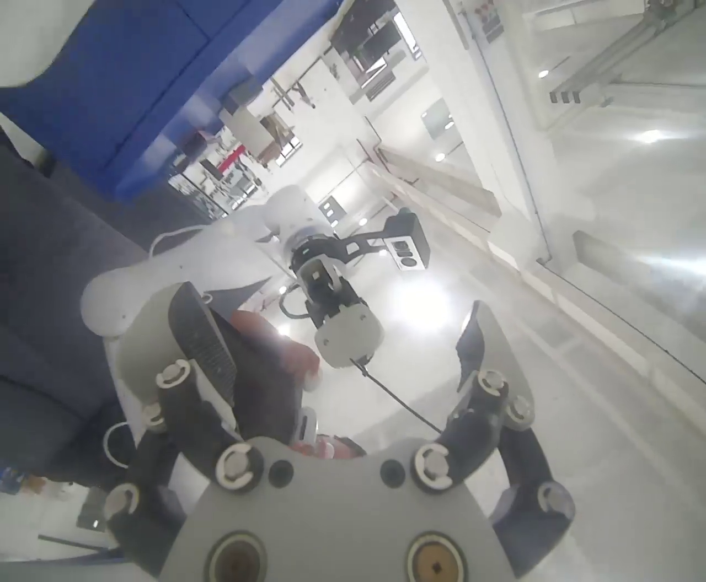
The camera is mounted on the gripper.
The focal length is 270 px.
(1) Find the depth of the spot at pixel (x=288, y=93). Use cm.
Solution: Roughly 656.0 centimeters from the viewpoint.
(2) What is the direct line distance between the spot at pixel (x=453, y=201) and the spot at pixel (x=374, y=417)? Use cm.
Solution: That's roughly 529.3 centimeters.
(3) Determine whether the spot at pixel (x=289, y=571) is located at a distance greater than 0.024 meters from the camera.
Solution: yep
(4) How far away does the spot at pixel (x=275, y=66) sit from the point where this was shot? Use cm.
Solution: I'd estimate 69.6 centimeters.
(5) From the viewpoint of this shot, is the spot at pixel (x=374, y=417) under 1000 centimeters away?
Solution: yep
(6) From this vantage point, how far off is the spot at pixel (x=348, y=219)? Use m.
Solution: The spot at pixel (x=348, y=219) sits about 7.881 meters away.
